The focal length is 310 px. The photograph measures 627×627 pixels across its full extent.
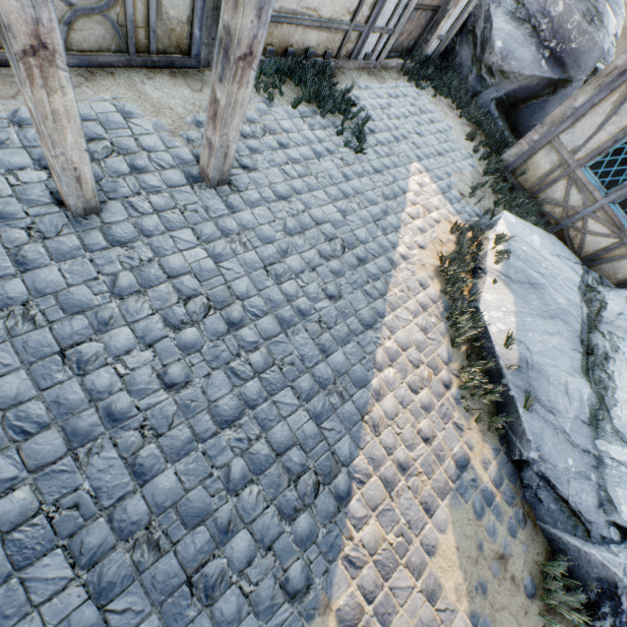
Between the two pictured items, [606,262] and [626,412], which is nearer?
[626,412]

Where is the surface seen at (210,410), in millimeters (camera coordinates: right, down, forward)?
(-925, 873, 2818)

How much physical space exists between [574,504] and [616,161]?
5.83m

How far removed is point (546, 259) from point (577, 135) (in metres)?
2.47

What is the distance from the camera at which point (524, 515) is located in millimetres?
3839

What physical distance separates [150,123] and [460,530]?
227 inches

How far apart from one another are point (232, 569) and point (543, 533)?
12.4 feet

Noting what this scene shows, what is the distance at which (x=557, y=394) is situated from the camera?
14.0 ft

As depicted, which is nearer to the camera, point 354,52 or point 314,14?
point 314,14

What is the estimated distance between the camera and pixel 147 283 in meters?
3.00

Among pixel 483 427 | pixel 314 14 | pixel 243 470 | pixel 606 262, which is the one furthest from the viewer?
pixel 606 262

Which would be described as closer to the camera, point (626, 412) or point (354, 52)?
point (626, 412)

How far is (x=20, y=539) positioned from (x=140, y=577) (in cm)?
81

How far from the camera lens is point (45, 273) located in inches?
106

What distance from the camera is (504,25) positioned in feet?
22.7

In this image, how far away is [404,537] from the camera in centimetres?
312

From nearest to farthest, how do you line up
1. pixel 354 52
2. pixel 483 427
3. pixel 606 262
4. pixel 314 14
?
pixel 483 427 < pixel 314 14 < pixel 354 52 < pixel 606 262

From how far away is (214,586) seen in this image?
2.38m

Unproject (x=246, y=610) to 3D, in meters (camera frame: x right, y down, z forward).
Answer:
(-0.51, 2.28, 2.41)

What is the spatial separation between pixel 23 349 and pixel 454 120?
8.53 metres

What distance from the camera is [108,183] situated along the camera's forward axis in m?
3.21

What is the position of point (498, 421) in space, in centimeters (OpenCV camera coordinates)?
(237, 139, 403)

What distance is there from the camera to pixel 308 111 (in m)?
5.01
